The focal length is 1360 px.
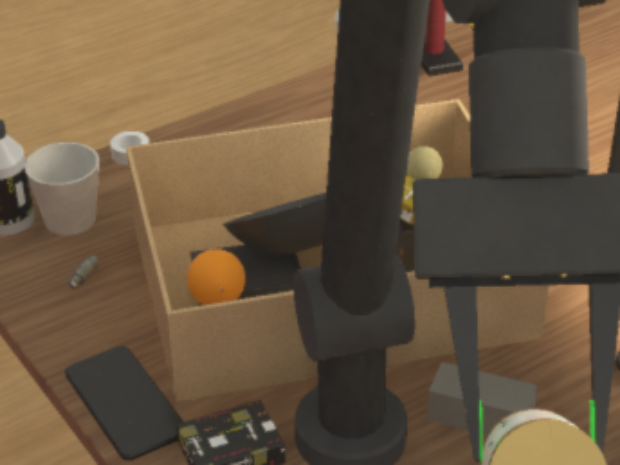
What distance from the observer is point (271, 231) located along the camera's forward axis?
4.726 feet

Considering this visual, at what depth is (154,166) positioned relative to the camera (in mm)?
1579

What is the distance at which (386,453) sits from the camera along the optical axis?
130.7 centimetres

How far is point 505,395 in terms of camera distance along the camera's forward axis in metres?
1.350

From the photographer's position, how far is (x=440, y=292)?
1399 millimetres

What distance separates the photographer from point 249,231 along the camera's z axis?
1453 mm

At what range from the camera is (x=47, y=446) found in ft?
7.549

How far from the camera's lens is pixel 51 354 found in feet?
4.792

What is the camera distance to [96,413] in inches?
54.26
